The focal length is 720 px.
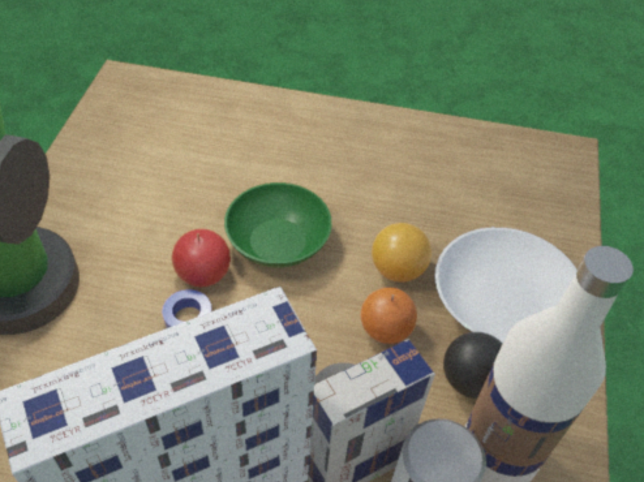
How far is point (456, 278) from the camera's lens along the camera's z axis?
2.708 ft

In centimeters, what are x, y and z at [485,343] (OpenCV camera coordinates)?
(15.9, 10.0, 70.4)

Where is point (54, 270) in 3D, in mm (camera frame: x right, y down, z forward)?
(-294, 32, 775)

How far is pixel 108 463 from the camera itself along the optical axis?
16.43 inches

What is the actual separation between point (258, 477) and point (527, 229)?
498 millimetres

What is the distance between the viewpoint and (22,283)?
2.438 feet

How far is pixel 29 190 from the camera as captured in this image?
2.215ft

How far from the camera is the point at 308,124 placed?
99.8cm

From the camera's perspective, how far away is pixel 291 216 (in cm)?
87.7

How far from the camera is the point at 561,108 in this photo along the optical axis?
6.655 ft

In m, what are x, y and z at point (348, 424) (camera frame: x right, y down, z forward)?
(0.020, 0.138, 0.539)

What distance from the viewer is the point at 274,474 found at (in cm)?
55.3

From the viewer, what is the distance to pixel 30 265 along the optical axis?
0.739 metres

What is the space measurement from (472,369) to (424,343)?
92 millimetres
